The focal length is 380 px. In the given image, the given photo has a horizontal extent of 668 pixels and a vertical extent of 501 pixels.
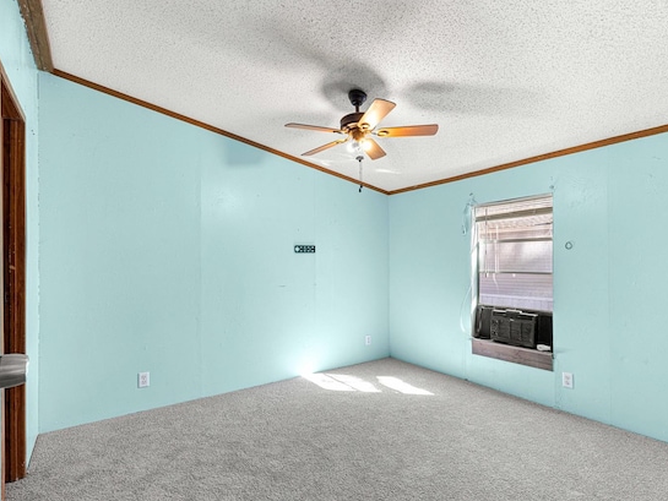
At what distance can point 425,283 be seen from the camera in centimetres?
434

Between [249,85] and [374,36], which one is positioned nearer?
[374,36]

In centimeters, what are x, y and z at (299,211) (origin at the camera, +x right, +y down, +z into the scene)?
(-37, -42, 411)

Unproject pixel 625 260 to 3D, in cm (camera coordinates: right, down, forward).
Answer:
(210, 7, 276)

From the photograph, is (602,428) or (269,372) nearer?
(602,428)

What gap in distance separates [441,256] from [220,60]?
2.85 meters

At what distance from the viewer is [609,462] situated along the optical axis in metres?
2.35

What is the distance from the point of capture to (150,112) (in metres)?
3.15

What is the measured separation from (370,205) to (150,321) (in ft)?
9.13

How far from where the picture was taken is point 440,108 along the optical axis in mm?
2711

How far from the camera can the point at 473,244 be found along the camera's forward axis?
3835 mm

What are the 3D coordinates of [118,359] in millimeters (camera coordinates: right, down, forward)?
(-1680, 850, 2962)

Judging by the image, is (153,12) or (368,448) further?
(368,448)

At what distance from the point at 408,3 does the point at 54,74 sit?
99.6 inches

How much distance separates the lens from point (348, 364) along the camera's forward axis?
4479 millimetres

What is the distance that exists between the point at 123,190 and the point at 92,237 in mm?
427

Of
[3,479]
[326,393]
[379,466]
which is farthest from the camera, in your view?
[326,393]

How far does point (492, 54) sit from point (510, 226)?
6.34 feet

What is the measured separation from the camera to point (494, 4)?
5.64 feet

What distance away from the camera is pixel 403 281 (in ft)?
15.3

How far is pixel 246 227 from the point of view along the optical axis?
12.1ft

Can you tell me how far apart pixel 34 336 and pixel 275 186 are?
91.1 inches

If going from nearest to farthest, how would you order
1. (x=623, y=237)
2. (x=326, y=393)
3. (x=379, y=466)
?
(x=379, y=466), (x=623, y=237), (x=326, y=393)
